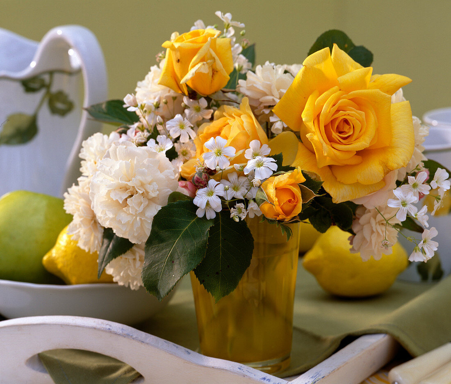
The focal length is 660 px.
1. The pitcher handle near (90, 83) — how long is it?
0.162 m, roughly.
2. Farther one, the pitcher handle near (90, 83) or the green leaf near (174, 246)?
The pitcher handle is deeper.
3. How far should the jaws open to grab the lemon near (351, 266)?
About 0.058 m.
4. Next, the distance between the yellow glass vase near (254, 304) and the green leaf near (174, 246).
Close to 0.093 m.
5. Am I right that the yellow glass vase near (254, 304) is wider than 0.03 m?
yes
6. Say the depth of the yellow glass vase near (254, 304).
Estimated at 0.468 m.
